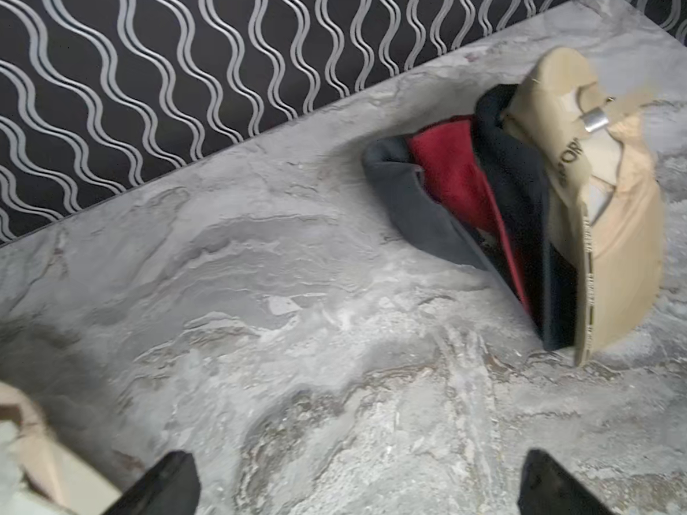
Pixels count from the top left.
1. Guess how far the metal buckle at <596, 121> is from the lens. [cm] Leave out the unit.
35.6
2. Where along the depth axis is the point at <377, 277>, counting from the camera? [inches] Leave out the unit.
16.2
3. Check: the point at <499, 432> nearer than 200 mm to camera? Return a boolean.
false
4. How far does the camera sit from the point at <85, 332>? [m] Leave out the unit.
0.414
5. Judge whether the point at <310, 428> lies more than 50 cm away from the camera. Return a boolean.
false
